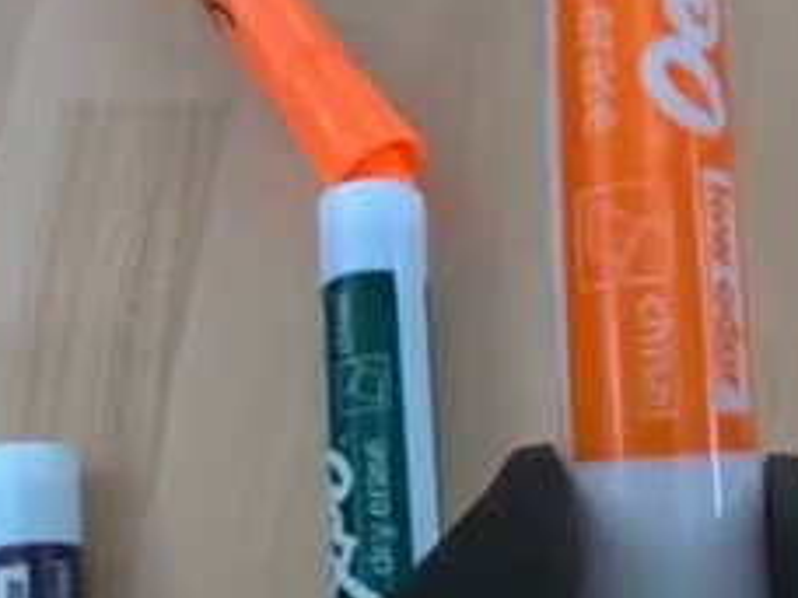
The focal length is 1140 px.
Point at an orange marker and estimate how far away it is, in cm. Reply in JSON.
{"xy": [663, 435], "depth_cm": 9.4}
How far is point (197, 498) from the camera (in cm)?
19.0
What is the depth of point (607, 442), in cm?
9.6
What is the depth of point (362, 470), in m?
0.17
